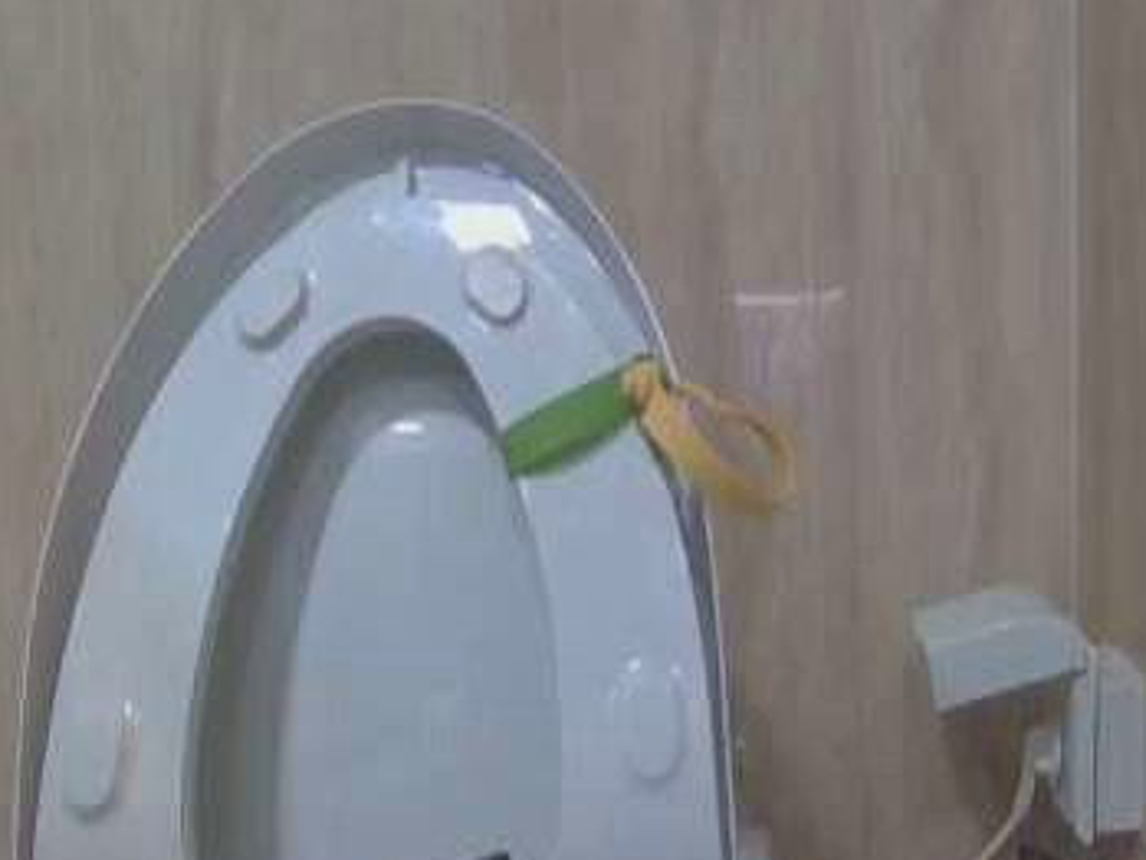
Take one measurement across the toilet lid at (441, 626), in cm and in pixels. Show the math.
Physical size ≈ 36.4 cm
Edges: (28, 653), (713, 609)
Apparent size = √((713 − 28)² + (653 − 609)²) = 686 px
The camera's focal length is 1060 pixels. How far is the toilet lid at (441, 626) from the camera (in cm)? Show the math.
Depth = focal length × physical size / apparent size = 1060 × 36.4 / 686 = 56.2 cm
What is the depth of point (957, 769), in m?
0.894
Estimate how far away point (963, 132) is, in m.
0.872
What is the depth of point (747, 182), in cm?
87.1
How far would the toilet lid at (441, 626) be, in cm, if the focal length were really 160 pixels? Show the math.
Depth = focal length × physical size / apparent size = 160 × 36.4 / 686 = 8.5 cm
